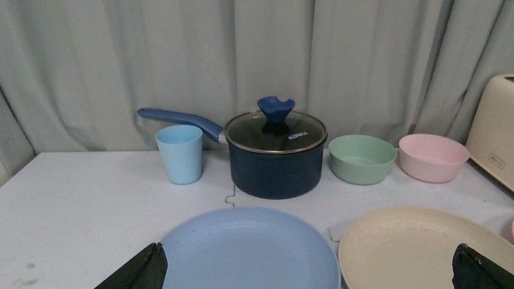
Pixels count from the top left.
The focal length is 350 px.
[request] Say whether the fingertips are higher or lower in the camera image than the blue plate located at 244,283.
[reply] higher
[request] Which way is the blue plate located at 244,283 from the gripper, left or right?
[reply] left
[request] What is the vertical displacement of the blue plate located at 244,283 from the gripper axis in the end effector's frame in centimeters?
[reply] 25.5 cm down
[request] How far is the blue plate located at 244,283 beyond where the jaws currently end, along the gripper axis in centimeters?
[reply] 22.0 cm
